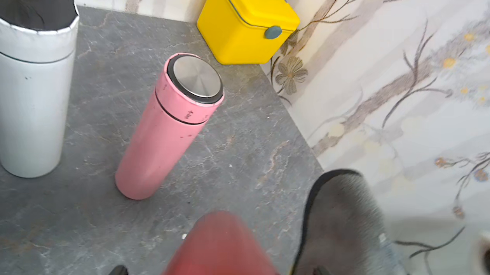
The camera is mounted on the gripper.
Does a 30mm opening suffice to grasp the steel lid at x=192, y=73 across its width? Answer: No.
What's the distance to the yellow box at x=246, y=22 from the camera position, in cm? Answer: 58.5cm.
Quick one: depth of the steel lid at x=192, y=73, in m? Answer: 0.246m.
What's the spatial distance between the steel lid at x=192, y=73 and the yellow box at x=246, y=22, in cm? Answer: 39.4cm.
